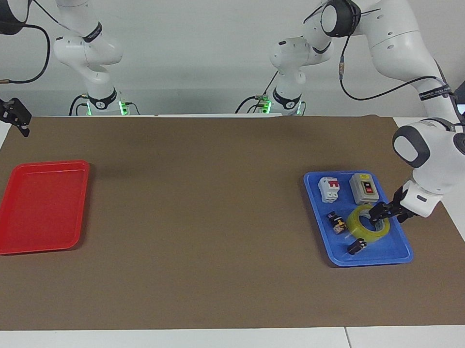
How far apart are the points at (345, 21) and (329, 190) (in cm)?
49.8
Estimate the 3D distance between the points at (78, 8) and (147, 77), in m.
0.86
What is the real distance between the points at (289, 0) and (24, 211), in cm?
151.5
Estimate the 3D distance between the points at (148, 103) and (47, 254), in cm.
130.3
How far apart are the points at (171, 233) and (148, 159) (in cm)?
31.4
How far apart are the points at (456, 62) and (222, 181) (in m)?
1.83
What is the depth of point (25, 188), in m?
1.02
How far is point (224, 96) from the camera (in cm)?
195.2
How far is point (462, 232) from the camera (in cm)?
96.9
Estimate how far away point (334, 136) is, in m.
1.20
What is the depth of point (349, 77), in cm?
186.9
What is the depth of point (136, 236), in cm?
93.0
